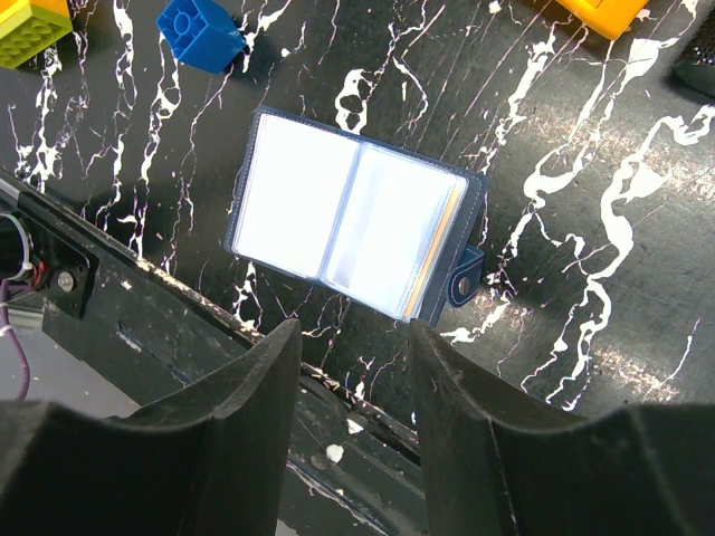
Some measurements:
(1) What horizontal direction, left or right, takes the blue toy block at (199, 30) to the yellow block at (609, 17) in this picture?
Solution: right
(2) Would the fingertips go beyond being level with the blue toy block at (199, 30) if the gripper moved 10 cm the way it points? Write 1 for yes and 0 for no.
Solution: 0
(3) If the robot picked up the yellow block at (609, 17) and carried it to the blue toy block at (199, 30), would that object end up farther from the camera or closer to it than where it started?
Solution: farther
